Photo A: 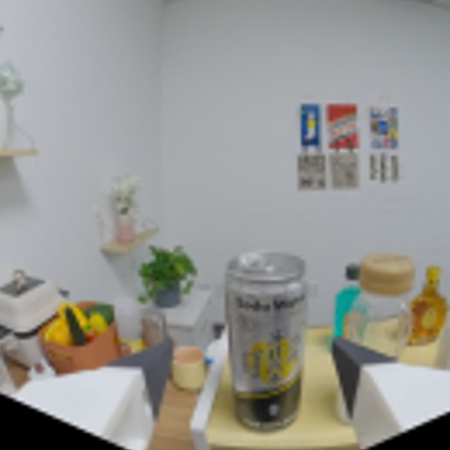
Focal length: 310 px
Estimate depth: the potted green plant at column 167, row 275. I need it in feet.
about 4.6ft
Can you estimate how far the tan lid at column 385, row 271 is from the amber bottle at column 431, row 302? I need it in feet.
about 0.6ft
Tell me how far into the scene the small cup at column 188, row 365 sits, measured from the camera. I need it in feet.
about 2.1ft
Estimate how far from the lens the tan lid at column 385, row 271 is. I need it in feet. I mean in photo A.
about 0.5ft
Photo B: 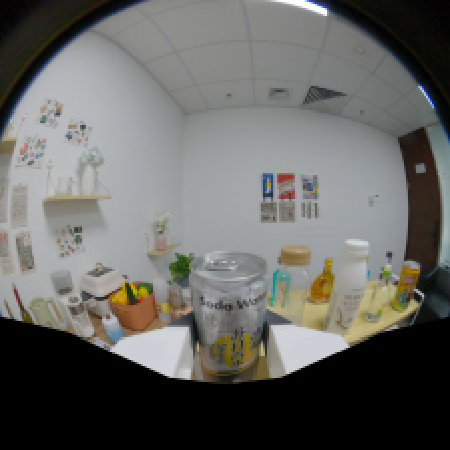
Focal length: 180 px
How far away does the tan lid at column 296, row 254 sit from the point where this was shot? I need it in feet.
about 0.6ft
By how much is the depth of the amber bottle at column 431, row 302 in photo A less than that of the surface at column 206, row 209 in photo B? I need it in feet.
5.9ft
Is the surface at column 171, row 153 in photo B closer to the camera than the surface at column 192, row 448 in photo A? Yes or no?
no
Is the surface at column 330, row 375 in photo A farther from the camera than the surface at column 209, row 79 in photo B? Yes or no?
no
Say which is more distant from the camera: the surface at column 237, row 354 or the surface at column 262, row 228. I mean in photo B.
the surface at column 262, row 228
